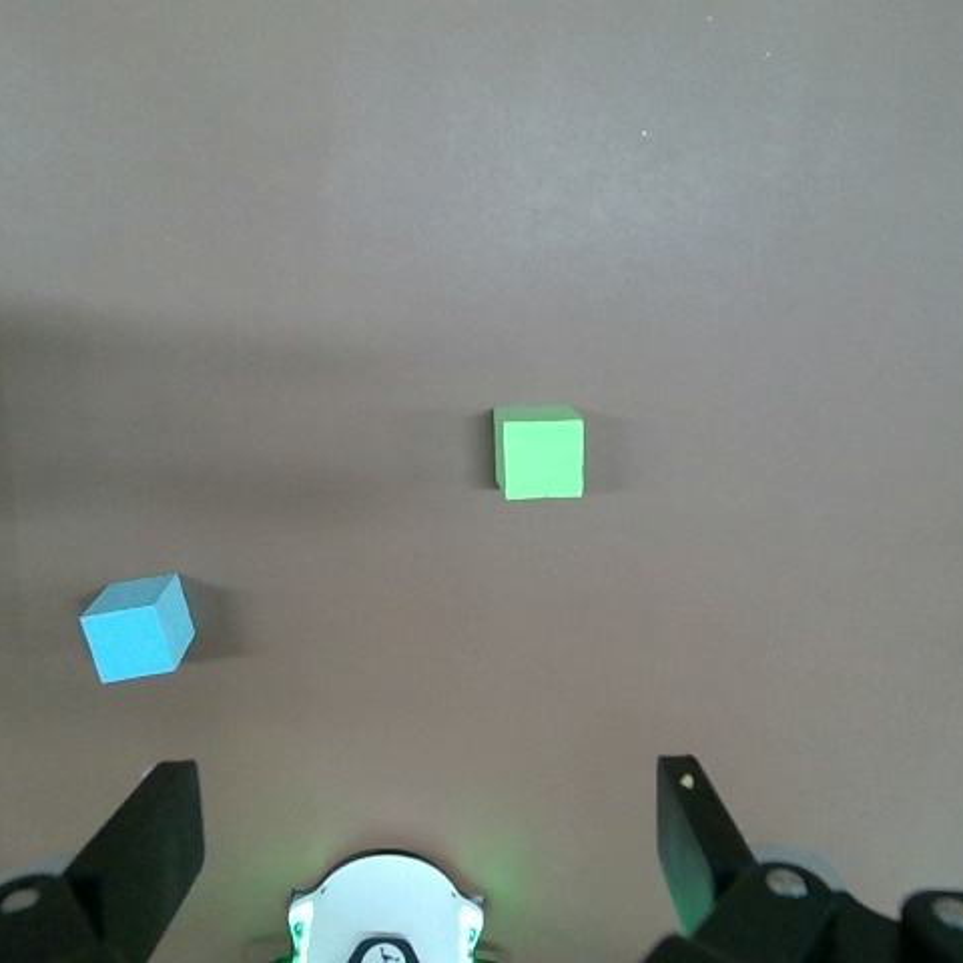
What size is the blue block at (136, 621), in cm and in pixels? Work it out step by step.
Real size: about 7.7 cm
Edges: (130, 582), (146, 675)
Size in the image = sqrt((146 - 130)^2 + (675 - 582)^2) = 94 px
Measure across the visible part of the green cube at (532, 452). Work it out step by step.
Real size: about 6.3 cm
Edges: (496, 452), (582, 452)
Size in the image = 582 - 496 = 86 px
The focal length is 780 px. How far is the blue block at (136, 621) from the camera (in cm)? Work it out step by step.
Depth = focal length * real size / size in the image = 780 * 7.7 / 94 = 63.9 cm
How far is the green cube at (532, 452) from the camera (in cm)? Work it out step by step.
Depth = focal length * real size / size in the image = 780 * 6.3 / 86 = 57.1 cm
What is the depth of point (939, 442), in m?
0.646
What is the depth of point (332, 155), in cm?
55.7
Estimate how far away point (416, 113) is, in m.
0.551
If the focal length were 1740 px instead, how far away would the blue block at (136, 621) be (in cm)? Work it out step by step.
Depth = focal length * real size / size in the image = 1740 * 7.7 / 94 = 142.5 cm
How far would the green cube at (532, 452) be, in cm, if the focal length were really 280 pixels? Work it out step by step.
Depth = focal length * real size / size in the image = 280 * 6.3 / 86 = 20.5 cm
